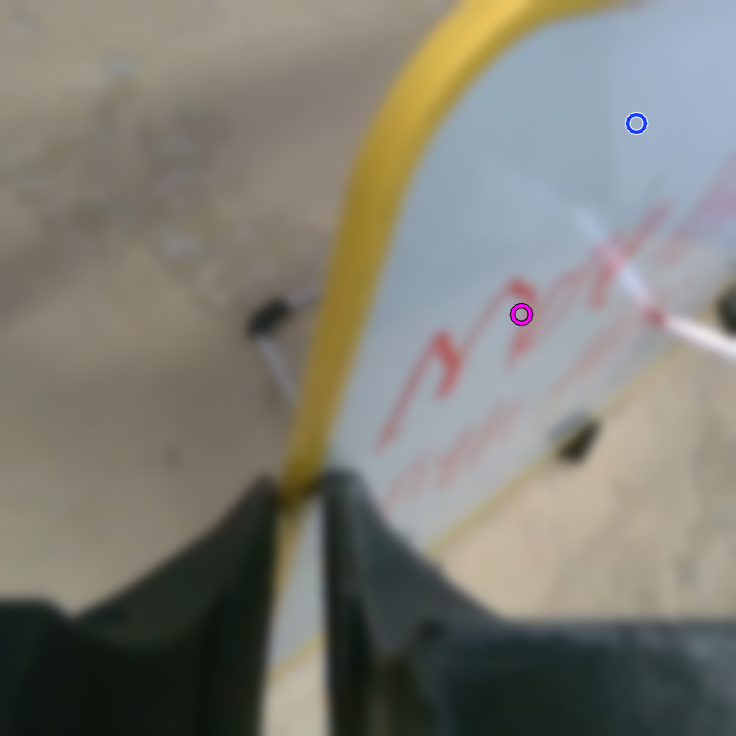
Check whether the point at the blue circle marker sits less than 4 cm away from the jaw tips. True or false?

false

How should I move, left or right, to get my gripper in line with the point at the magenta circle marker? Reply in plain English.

To center on the point at the magenta circle marker, the arm must translate right.

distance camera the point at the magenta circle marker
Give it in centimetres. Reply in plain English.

The z-distance from the camera to the point at the magenta circle marker is 15.2 cm.

